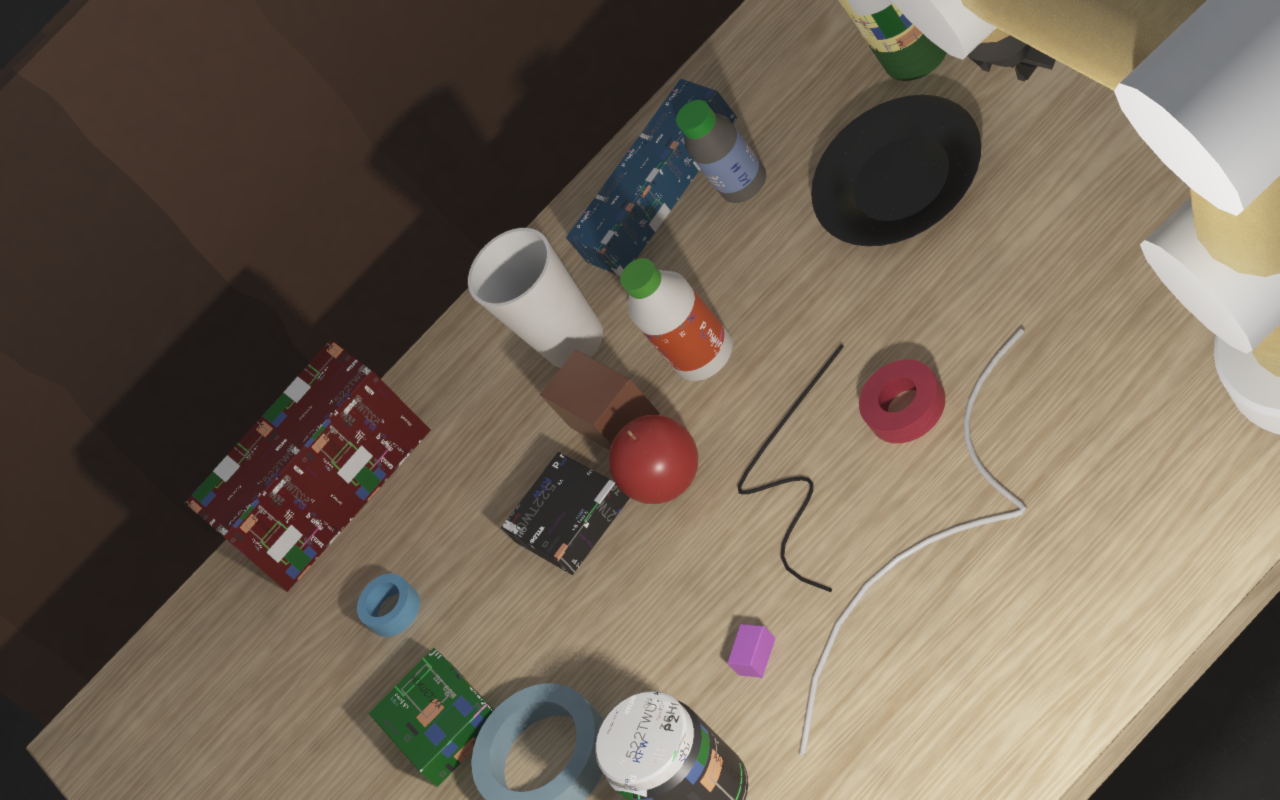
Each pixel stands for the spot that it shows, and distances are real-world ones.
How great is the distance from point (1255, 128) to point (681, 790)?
0.677m

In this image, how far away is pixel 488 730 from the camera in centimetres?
232.1

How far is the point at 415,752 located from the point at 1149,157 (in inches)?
29.00

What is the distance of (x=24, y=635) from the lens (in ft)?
9.162

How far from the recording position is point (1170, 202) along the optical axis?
91.10 inches

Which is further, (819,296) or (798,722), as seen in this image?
(819,296)

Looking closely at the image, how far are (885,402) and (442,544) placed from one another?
15.77 inches

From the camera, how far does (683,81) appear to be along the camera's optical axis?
2.579 metres

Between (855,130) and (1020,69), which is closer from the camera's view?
(1020,69)

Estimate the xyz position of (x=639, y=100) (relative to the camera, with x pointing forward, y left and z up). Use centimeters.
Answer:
(292.3, 0.0, 29.1)

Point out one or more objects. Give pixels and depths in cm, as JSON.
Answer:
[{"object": "block", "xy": [595, 399], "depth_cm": 241.1}]

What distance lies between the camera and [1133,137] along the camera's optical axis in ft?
7.761

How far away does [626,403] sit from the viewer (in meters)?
2.413

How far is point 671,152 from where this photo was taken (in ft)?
8.334

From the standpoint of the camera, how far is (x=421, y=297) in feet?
9.447

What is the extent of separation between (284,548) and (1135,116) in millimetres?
964

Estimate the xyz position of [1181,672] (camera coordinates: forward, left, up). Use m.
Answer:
(2.098, -0.378, -0.190)
